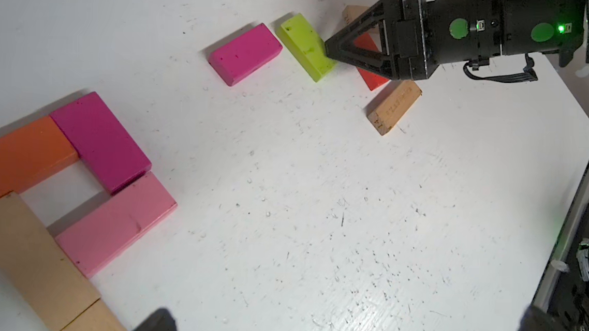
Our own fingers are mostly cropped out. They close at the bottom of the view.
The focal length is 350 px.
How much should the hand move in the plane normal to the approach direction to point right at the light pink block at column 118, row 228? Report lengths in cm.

The gripper should go 13.9 centimetres left and 6.2 centimetres down.

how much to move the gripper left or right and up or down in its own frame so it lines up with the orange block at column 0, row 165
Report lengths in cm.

To line the gripper up with the orange block at column 0, row 165 in its own frame, it should move 19.6 centimetres left and 2.1 centimetres down.

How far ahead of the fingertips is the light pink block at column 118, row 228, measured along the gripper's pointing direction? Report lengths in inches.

About 4.0 inches, forward only.

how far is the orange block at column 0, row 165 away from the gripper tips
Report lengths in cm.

About 22.3 centimetres straight-line.

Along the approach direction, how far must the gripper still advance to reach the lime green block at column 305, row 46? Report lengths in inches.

10.6 inches along the approach axis.

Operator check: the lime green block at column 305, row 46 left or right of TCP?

I'd say left.

